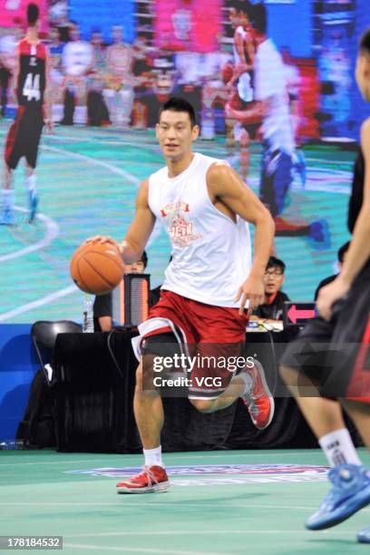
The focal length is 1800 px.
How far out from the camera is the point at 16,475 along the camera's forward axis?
39.7 feet

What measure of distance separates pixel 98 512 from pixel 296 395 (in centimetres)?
207

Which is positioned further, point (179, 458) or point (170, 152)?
point (179, 458)

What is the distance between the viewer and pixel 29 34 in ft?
57.8

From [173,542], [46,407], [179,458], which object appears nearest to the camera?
[173,542]

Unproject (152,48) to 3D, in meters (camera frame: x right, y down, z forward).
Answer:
(-0.33, -2.34, 18.33)

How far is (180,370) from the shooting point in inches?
473

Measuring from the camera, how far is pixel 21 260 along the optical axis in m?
17.3

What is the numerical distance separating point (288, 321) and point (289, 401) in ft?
2.57

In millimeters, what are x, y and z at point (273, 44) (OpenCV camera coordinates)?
(929, -2445, 18888)

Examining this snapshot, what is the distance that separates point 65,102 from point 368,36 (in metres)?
12.1

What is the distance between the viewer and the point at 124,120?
18.1m

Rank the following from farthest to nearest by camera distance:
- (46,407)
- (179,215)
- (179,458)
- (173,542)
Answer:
(46,407), (179,458), (179,215), (173,542)

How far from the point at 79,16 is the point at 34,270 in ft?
8.56

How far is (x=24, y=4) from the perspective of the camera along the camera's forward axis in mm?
17595

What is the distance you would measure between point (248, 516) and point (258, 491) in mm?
1842

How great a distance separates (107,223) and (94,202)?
248 mm

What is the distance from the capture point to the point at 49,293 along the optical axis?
684 inches

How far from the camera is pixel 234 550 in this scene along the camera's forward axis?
622 centimetres

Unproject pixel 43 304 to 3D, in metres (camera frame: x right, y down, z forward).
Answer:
(-1.37, 0.26, 17.33)

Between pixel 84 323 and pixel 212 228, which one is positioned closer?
pixel 212 228

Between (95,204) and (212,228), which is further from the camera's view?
(95,204)

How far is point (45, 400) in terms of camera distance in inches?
659
